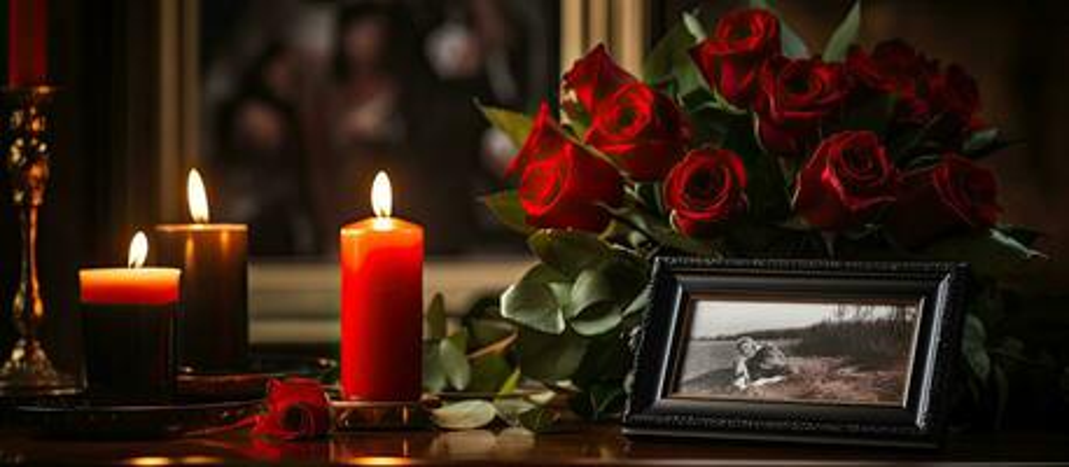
- the black pillar candle at <208, 293> len (metres): 0.1
- true length of the framed photograph (metres): 0.2
- larger physical object the black picture frame or the red pillar candle at <381, 304>: black picture frame
